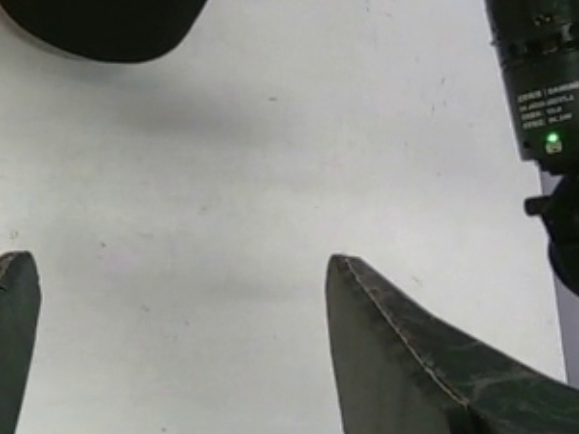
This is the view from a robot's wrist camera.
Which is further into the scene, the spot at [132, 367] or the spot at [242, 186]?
the spot at [242, 186]
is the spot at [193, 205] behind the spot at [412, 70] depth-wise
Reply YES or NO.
NO
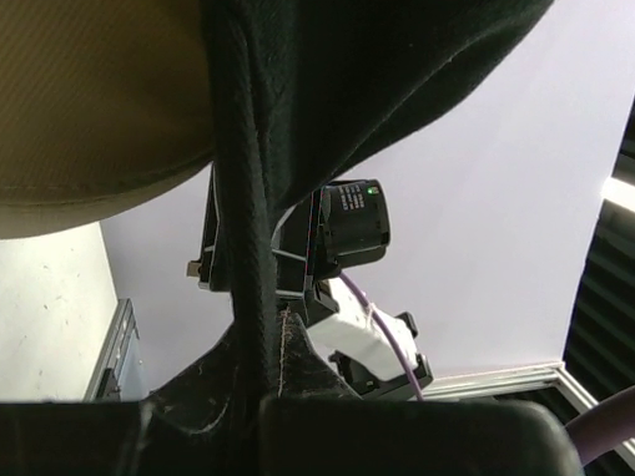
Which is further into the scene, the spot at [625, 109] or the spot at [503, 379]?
the spot at [503, 379]
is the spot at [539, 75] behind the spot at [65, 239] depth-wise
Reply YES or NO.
YES
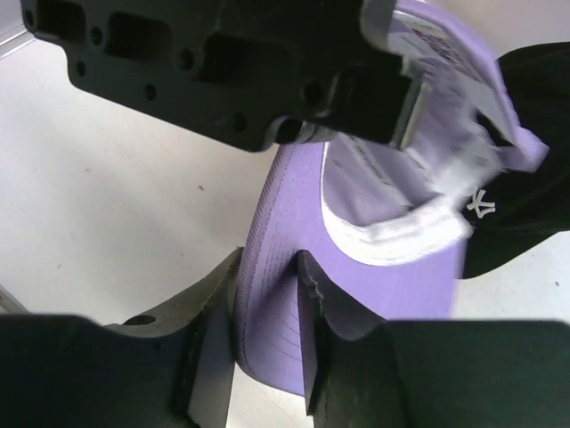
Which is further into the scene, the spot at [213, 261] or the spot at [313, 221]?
the spot at [213, 261]
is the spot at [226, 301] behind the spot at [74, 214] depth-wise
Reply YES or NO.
NO
